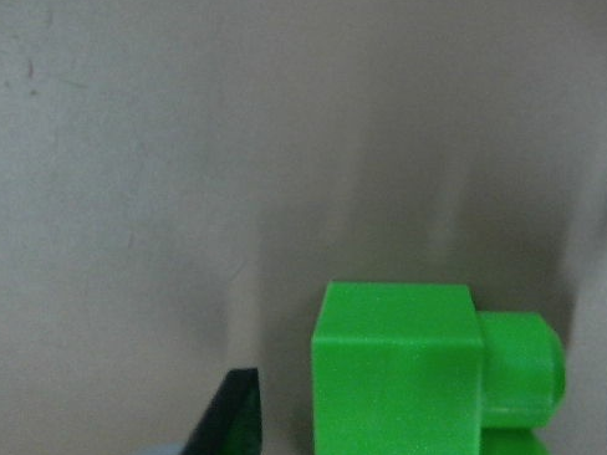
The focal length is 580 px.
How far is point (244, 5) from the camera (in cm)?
14.1
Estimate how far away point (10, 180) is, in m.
0.153
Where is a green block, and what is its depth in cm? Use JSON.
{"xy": [418, 371], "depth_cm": 12.6}
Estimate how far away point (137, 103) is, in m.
0.147
